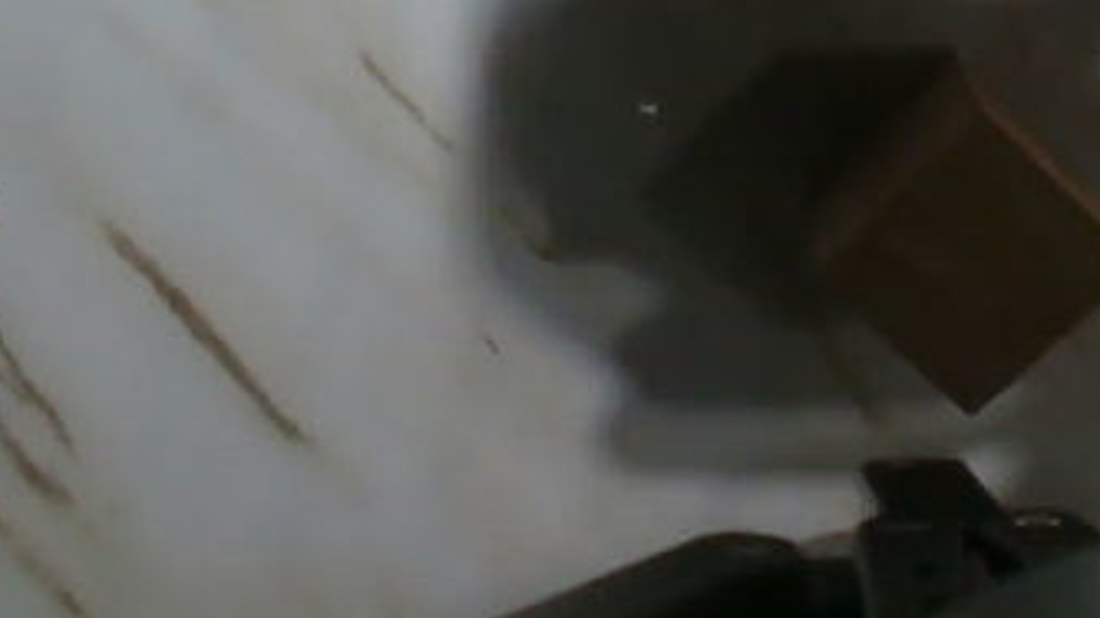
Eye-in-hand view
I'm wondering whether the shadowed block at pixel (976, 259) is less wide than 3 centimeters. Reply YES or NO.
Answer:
NO
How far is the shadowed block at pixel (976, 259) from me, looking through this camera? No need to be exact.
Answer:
approx. 37 centimeters
